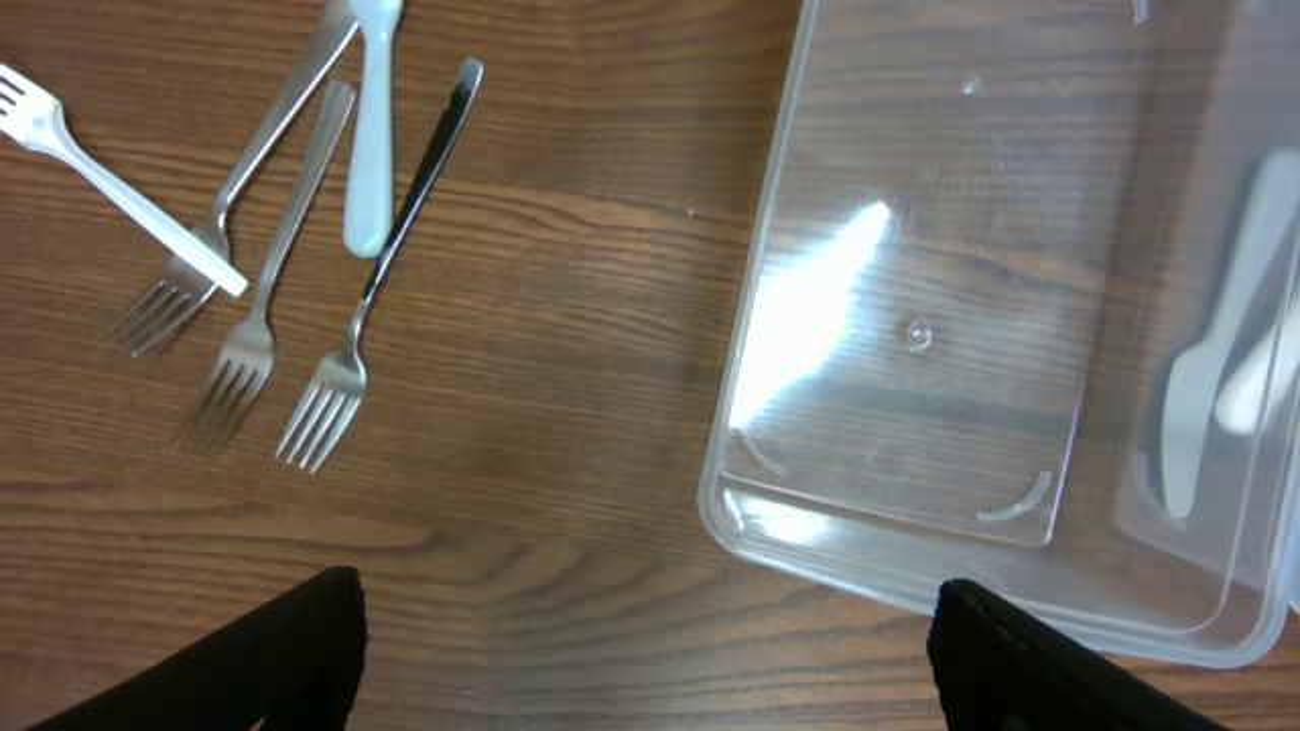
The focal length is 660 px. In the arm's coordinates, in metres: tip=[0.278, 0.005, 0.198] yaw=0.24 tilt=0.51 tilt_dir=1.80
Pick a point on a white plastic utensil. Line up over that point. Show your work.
White plastic utensil: pixel (368, 214)
Where the gripper would land: (647, 466)
Gap right in the image ≈ -0.129 m
Gap up in the image ≈ 0.113 m
Image right, in the arm's axes = (cos(yaw), sin(yaw)) = (cos(0.24), sin(0.24)) = (0.971, 0.238)
Image up, in the arm's axes = (-sin(yaw), cos(yaw)) = (-0.238, 0.971)
Move = gap right · image right + gap up · image up = -0.129 · (0.971, 0.238) + 0.113 · (-0.238, 0.971) = (-0.152, 0.079) m
Goal = tip + move = (0.278, 0.005) + (-0.152, 0.079) = (0.126, 0.084) m
Distance to move = √((-0.152)² + 0.079²) = 0.171 m
Lined up to begin with (within 0.02 m)? 0.171 ≥ 0.02, so no
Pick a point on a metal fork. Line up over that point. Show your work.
Metal fork: pixel (336, 388)
Where the gripper would land: (647, 466)
Gap right in the image ≈ -0.142 m
Gap up in the image ≈ 0.033 m
Image right, in the arm's axes = (cos(yaw), sin(yaw)) = (cos(0.24), sin(0.24)) = (0.971, 0.238)
Image up, in the arm's axes = (-sin(yaw), cos(yaw)) = (-0.238, 0.971)
Move = gap right · image right + gap up · image up = -0.142 · (0.971, 0.238) + 0.033 · (-0.238, 0.971) = (-0.146, -0.002) m
Goal = tip + move = (0.278, 0.005) + (-0.146, -0.002) = (0.132, 0.003) m
Distance to move = √((-0.146)² + (-0.002)²) = 0.146 m
Lined up to begin with (within 0.02 m)? 0.146 ≥ 0.02, so no
